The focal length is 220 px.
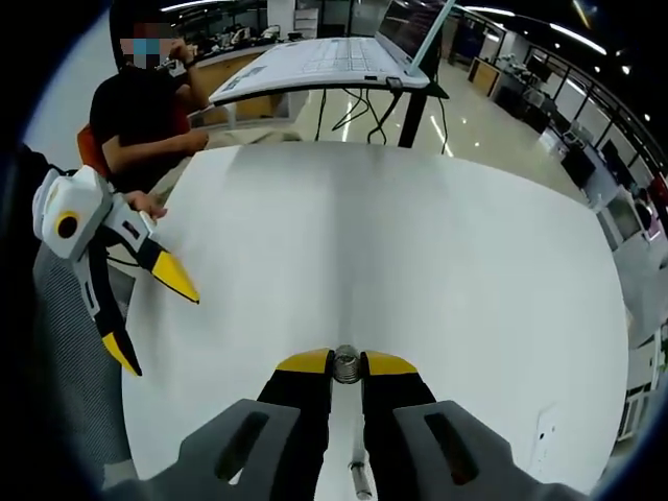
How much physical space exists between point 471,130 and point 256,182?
2.720 meters

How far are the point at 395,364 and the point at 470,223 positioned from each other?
0.263 m

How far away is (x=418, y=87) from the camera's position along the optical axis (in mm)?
188

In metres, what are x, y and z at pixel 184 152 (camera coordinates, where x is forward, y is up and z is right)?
(0.524, 0.332, -0.515)

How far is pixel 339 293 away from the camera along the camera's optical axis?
0.223m

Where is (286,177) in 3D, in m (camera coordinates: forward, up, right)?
(0.296, 0.110, -0.080)

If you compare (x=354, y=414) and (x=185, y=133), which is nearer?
(x=354, y=414)

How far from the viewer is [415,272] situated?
238mm

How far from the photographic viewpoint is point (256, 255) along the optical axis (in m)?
0.237

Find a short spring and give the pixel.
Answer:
(346, 366)

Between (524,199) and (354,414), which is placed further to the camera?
(524,199)

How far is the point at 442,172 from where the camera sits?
32.3 cm

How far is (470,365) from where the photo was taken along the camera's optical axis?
19.0 cm

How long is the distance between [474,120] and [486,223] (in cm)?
300.5

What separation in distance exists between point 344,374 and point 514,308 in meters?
0.255

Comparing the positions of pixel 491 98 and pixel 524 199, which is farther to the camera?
pixel 491 98

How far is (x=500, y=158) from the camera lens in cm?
178.9

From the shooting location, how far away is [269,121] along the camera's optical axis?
1.680 meters
